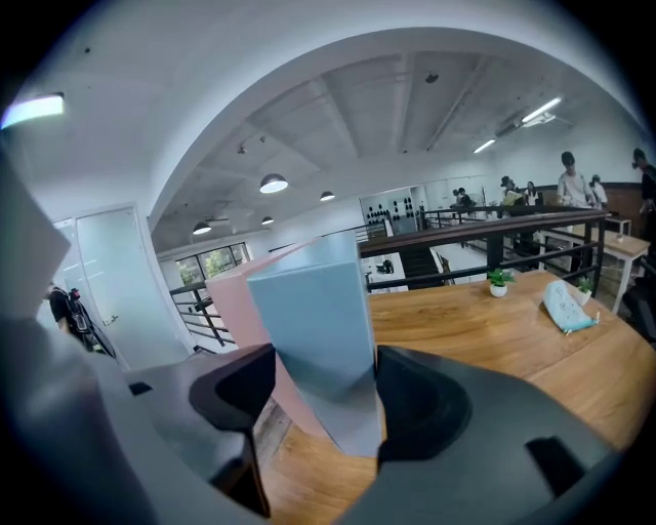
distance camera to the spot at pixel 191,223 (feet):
13.3
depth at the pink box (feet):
0.4
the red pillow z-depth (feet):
Not in this picture
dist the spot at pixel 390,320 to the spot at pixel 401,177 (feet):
21.2
